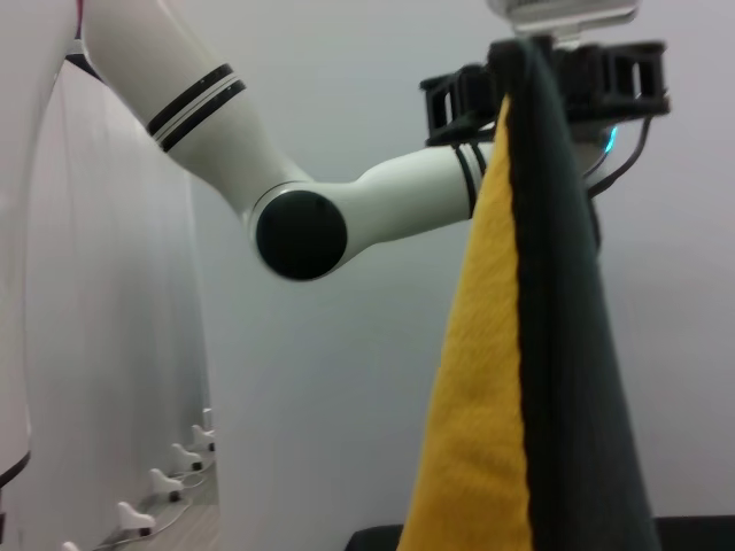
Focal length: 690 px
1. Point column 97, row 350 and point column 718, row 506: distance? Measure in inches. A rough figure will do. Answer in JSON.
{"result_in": 92}
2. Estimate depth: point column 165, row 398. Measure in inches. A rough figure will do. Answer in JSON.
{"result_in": 125}
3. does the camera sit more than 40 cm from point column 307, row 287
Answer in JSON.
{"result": true}
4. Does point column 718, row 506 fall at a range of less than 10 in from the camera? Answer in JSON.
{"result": false}
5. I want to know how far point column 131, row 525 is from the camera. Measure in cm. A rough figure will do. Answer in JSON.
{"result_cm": 261}
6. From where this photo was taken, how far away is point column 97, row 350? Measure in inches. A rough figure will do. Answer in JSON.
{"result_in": 103}
